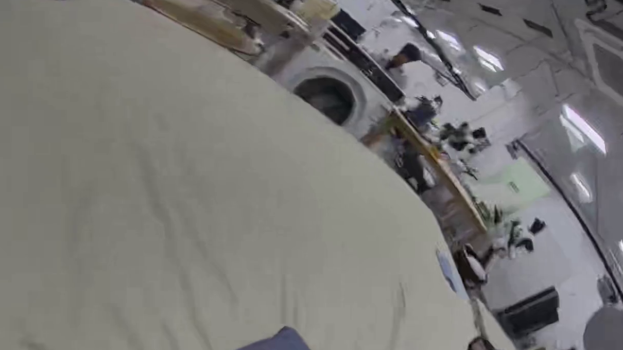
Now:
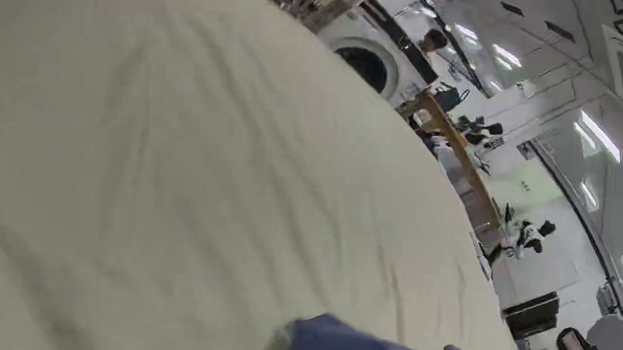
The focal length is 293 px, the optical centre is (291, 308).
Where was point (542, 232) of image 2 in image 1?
[532, 230]
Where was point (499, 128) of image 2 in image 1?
[482, 132]
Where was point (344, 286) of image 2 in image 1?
[234, 337]
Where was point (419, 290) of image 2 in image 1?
[328, 325]
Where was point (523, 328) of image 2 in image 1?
[528, 324]
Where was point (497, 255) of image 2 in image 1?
[491, 256]
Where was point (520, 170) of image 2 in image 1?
[508, 170]
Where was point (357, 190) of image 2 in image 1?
[264, 252]
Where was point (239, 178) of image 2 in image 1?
[152, 278]
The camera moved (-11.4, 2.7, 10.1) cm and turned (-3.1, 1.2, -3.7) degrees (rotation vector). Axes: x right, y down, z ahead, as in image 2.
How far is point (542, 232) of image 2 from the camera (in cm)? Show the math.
Match in image 1: (532, 230)
Lens distortion: too large to triangulate
Depth ≈ 314.8 cm
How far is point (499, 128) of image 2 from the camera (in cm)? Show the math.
Match in image 1: (482, 132)
Lens distortion: too large to triangulate
Depth ≈ 318.1 cm
